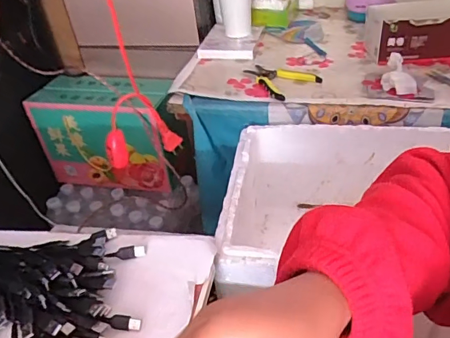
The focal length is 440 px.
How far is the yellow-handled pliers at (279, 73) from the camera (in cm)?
91.5
